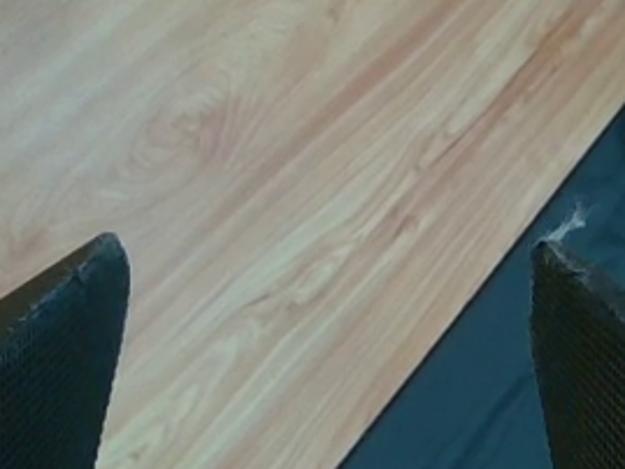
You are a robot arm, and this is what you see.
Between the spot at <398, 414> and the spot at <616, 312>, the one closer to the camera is the spot at <616, 312>.
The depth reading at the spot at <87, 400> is 128 mm.
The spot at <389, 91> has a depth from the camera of 414 mm.
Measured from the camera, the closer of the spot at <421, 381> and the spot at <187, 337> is the spot at <187, 337>.
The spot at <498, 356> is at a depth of 467 mm.
